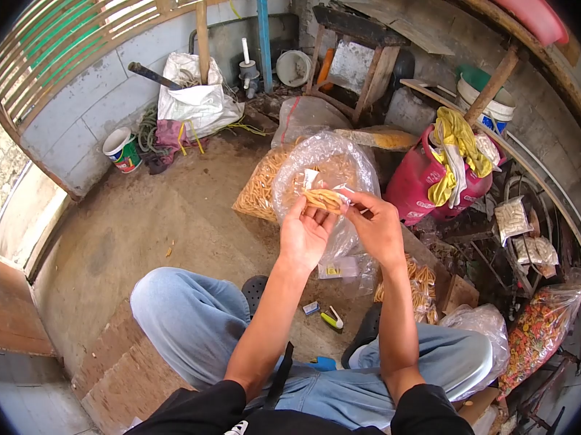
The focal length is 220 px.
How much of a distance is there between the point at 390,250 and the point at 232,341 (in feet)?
1.027

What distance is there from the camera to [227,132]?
3.476ft

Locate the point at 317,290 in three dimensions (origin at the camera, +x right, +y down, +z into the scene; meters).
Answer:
(0.099, 0.262, 0.765)

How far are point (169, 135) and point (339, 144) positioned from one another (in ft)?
2.517

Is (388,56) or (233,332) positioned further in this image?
(388,56)

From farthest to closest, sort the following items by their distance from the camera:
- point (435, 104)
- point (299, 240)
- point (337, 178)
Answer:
point (435, 104) > point (337, 178) > point (299, 240)

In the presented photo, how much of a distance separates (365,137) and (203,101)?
2.253ft

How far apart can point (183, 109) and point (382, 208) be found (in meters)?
1.002

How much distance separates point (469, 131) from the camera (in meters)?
0.490

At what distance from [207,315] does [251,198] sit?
0.510 meters

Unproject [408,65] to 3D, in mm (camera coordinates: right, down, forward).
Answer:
(624, -821, 855)

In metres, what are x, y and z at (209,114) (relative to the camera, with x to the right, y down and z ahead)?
(-0.385, -0.496, 0.937)

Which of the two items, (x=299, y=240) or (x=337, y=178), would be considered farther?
(x=337, y=178)

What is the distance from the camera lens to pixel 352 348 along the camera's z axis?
635mm

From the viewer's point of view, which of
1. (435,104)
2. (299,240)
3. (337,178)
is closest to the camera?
(299,240)

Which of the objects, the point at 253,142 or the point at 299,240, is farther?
the point at 253,142

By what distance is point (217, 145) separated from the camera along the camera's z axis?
1016 mm

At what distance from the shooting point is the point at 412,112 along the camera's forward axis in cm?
92.0

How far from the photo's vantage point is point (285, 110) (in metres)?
0.899

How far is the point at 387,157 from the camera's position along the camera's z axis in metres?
0.920

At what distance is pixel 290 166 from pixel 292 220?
0.997 ft

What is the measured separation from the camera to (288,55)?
1199 mm

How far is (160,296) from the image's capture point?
26.7 centimetres
